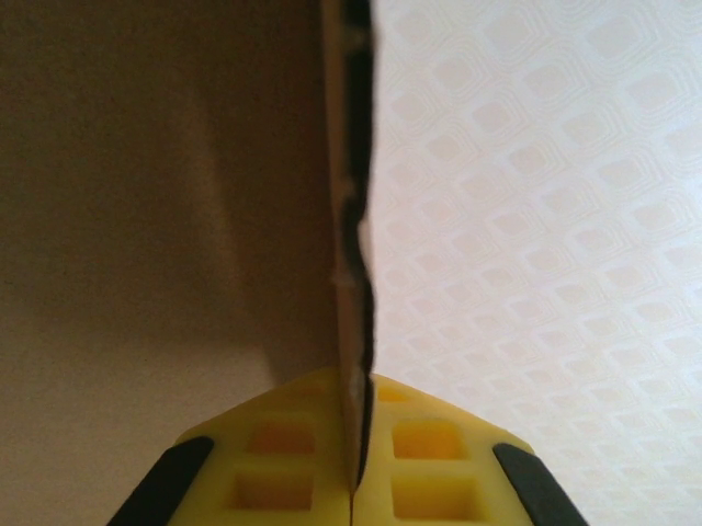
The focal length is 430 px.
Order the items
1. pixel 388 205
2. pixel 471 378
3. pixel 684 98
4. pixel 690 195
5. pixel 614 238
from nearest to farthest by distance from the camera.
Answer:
pixel 684 98, pixel 690 195, pixel 614 238, pixel 388 205, pixel 471 378

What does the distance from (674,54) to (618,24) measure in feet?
0.139

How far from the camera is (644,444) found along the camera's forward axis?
494mm

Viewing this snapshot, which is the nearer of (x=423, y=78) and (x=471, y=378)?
(x=423, y=78)

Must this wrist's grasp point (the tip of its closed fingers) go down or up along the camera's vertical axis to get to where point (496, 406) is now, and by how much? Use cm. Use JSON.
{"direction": "down", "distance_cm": 15.7}

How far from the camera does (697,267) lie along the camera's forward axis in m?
0.361

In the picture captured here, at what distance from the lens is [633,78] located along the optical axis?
0.304 m

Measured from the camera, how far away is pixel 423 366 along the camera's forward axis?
1.826ft

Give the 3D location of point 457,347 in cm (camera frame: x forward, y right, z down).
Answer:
(51.6, 13.0, 10.4)

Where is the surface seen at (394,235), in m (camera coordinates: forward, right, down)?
(0.457, 0.048, -0.028)

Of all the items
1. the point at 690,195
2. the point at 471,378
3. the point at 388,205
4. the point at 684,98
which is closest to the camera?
the point at 684,98

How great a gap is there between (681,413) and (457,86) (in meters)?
0.416

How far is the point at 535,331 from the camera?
45.9 cm

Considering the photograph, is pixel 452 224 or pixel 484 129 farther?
pixel 452 224

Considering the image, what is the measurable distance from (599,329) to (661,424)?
15.1cm

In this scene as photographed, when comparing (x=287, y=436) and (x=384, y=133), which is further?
(x=384, y=133)

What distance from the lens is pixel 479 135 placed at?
366mm

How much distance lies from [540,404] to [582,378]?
7.0 centimetres

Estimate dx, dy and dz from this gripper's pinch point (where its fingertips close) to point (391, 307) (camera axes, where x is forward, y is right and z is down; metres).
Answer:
(0.424, 0.049, 0.026)

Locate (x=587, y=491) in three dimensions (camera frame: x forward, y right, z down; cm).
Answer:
(58.1, 32.6, 31.6)

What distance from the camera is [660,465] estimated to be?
19.83 inches

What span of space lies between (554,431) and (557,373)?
10.8 centimetres

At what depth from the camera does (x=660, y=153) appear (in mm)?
323

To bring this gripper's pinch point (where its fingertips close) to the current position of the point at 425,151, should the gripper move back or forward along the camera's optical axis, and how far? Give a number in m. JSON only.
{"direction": "forward", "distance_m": 0.297}

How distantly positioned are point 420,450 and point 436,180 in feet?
1.154

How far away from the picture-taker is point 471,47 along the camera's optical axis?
1.085 feet

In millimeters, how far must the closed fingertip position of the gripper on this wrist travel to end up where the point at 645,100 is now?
335
